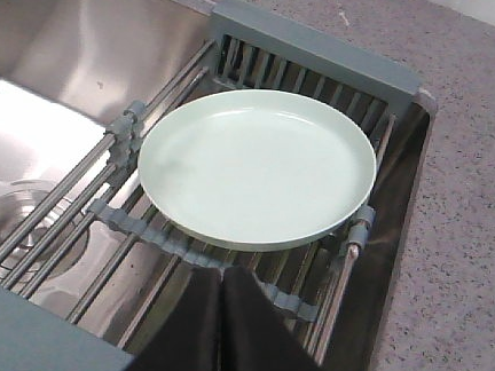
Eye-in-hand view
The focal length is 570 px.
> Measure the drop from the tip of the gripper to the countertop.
15.6 cm
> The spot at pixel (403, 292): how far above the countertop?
0.0 cm
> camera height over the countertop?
26.1 cm
